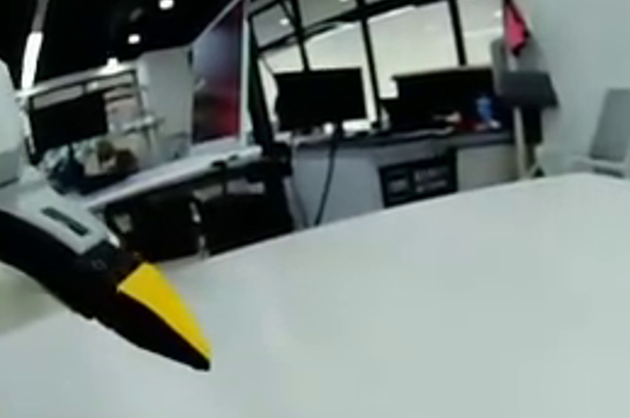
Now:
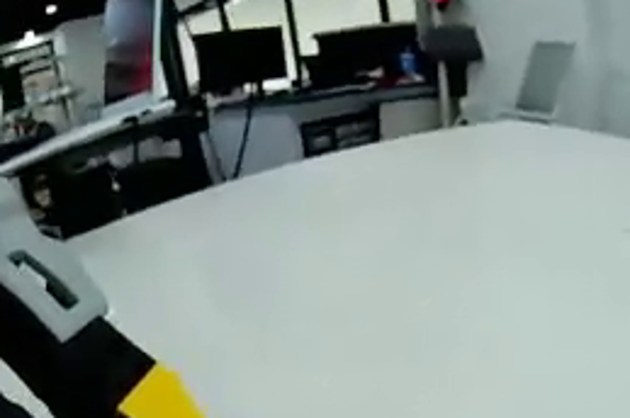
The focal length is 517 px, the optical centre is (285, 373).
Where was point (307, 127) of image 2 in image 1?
[386, 171]
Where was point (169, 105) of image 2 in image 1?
[255, 151]
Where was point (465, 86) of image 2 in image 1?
[540, 133]
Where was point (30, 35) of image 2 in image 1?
[113, 62]
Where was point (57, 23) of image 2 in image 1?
[139, 52]
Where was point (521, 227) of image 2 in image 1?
[583, 283]
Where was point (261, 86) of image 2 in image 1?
[341, 126]
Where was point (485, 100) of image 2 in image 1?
[559, 148]
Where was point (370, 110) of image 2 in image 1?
[448, 156]
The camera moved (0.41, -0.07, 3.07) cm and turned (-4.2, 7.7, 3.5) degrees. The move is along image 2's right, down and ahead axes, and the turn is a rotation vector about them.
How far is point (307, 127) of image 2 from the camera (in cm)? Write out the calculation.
Match in image 1: (386, 171)
Lens distortion: too large to triangulate
Depth ≈ 189.6 cm
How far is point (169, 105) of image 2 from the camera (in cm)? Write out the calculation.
Match in image 1: (255, 151)
Lens distortion: too large to triangulate
Depth ≈ 58.9 cm
